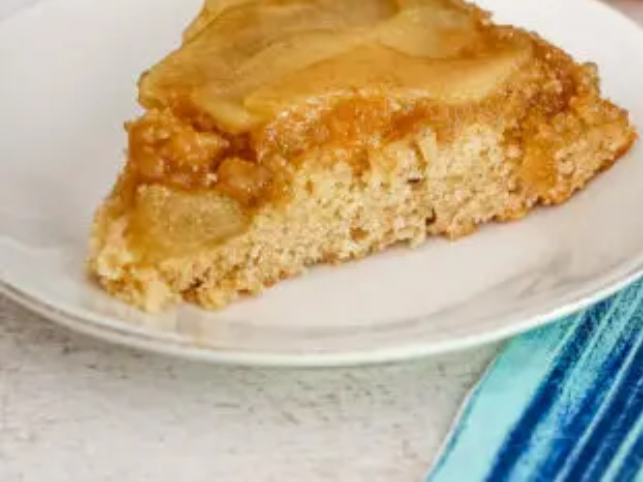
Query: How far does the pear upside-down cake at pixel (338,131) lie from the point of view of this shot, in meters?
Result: 0.560 meters.
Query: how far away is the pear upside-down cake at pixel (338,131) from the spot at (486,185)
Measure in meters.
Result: 0.038 meters.
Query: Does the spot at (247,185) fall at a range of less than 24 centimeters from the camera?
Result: No.
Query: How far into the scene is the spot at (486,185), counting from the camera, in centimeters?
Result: 57.6 centimeters.
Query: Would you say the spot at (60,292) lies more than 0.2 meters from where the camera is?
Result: Yes.
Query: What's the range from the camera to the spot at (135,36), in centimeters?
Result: 63.6 centimeters.
